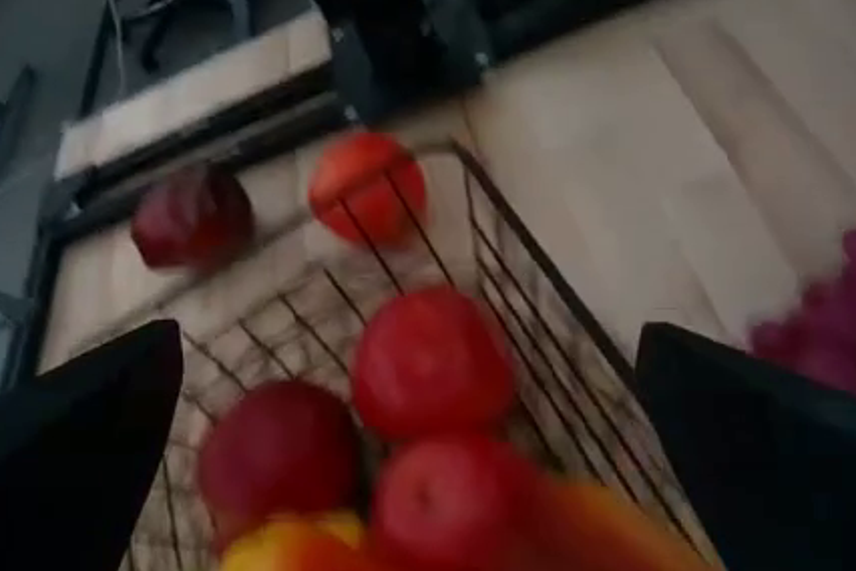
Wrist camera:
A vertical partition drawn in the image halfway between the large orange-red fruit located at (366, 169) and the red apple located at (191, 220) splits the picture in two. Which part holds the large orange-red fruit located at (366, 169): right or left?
Right
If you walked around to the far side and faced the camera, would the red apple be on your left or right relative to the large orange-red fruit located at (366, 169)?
Right
